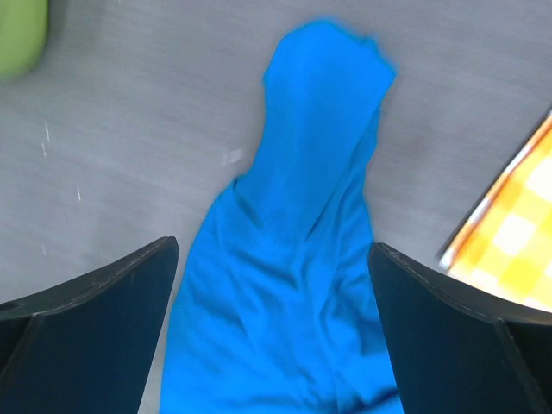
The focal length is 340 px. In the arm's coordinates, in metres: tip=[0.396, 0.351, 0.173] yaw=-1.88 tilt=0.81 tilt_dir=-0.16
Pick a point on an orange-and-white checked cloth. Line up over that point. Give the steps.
Orange-and-white checked cloth: pixel (498, 254)
Where the gripper would land: (296, 218)
Error right in the image ≈ 0.161 m
Error up in the image ≈ -0.028 m
Image right, in the arm's axes = (cos(yaw), sin(yaw)) = (cos(-1.88), sin(-1.88)) = (-0.304, -0.953)
Image up, in the arm's axes = (-sin(yaw), cos(yaw)) = (0.953, -0.304)
Move = error right × image right + error up × image up = 0.161 × (-0.304, -0.953) + (-0.028) × (0.953, -0.304) = (-0.076, -0.145) m
Target = tip + move = (0.396, 0.351) + (-0.076, -0.145) = (0.320, 0.206) m
Length of the move = √((-0.076)² + (-0.145)²) = 0.164 m
Lined up before the move (within 0.02 m)? 0.164 ≥ 0.02, so no
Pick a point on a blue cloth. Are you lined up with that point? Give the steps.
Blue cloth: pixel (274, 329)
Where the gripper would land: (296, 218)
Error right in the image ≈ -0.021 m
Error up in the image ≈ -0.104 m
Image right, in the arm's axes = (cos(yaw), sin(yaw)) = (cos(-1.88), sin(-1.88)) = (-0.304, -0.953)
Image up, in the arm's axes = (-sin(yaw), cos(yaw)) = (0.953, -0.304)
Move = error right × image right + error up × image up = -0.021 × (-0.304, -0.953) + (-0.104) × (0.953, -0.304) = (-0.093, 0.052) m
Target = tip + move = (0.396, 0.351) + (-0.093, 0.052) = (0.303, 0.403) m
Length of the move = √((-0.093)² + 0.052²) = 0.107 m
Lined up (within 0.02 m)? 0.107 ≥ 0.02, so no
